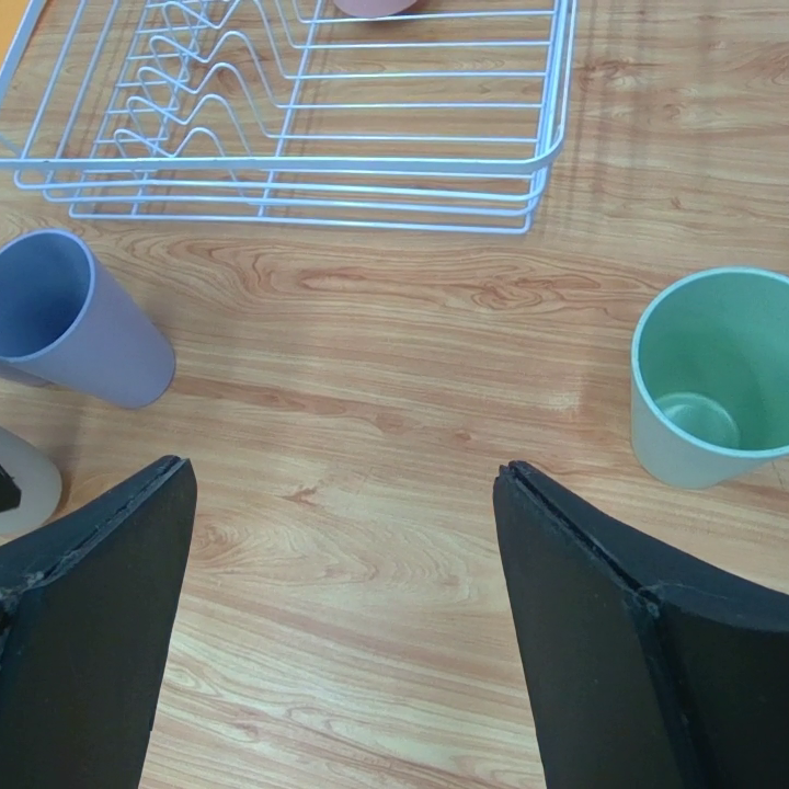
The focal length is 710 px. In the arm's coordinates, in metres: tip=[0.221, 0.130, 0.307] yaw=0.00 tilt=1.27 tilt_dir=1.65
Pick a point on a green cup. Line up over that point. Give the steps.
Green cup: pixel (743, 370)
Going straight down, the gripper lands at: (467, 602)
Offset right in the image ≈ 0.159 m
Offset up in the image ≈ 0.110 m
Image right, in the arm's axes = (cos(yaw), sin(yaw)) = (cos(0.00), sin(0.00)) = (1.000, 0.000)
Image up, in the arm's axes = (-sin(yaw), cos(yaw)) = (0.000, 1.000)
Move = offset right × image right + offset up × image up = 0.159 × (1.000, 0.000) + 0.110 × (0.000, 1.000) = (0.159, 0.110) m
Target = tip + move = (0.221, 0.130) + (0.159, 0.110) = (0.380, 0.240) m
Length of the move = √(0.159² + 0.110²) = 0.193 m
Lined up before the move (within 0.02 m)? 0.193 ≥ 0.02, so no
